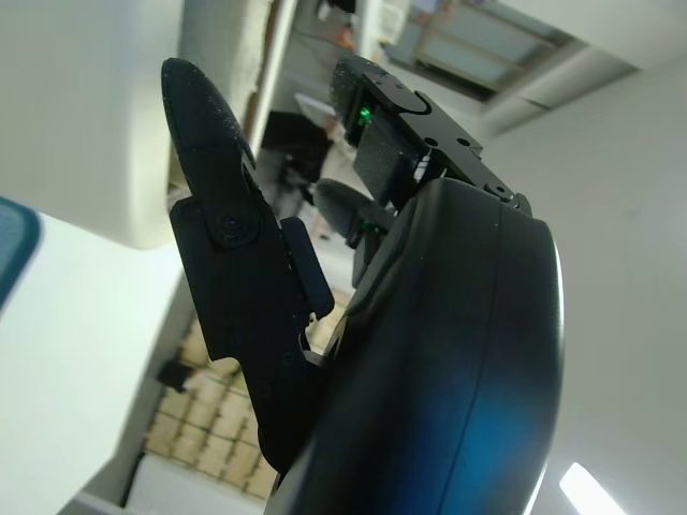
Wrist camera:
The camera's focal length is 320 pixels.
Point (192, 468) lies at roughly 2.886 m from the camera.
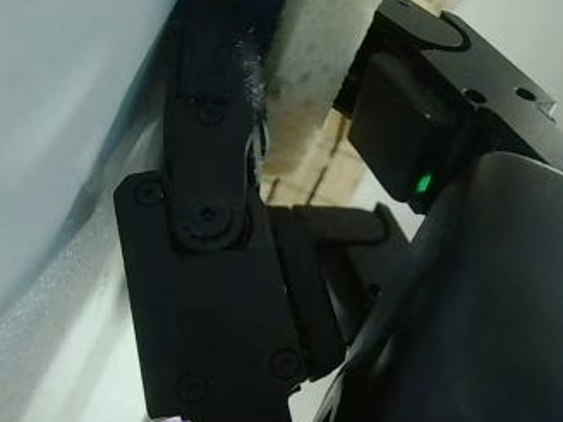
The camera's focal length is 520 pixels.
Point (145, 265) lies at roughly 0.080 m from the camera.
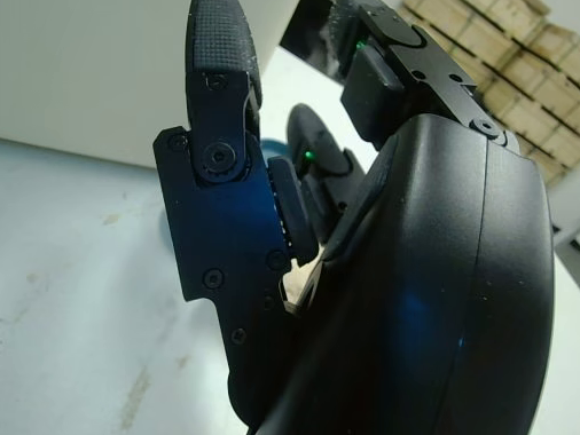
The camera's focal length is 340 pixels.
Point (115, 401) lies at roughly 0.169 m from the camera.
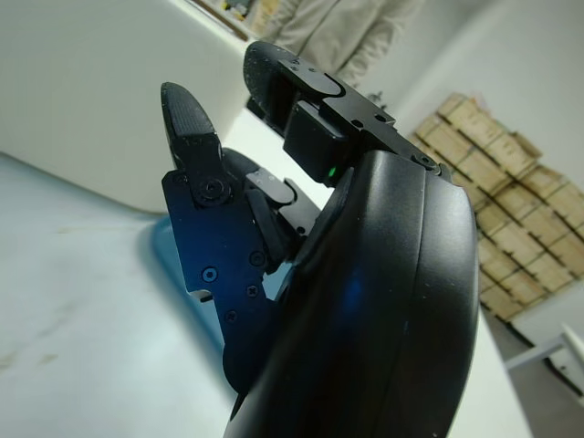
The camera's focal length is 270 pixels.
Point (406, 204) lies at roughly 0.064 m from the camera.
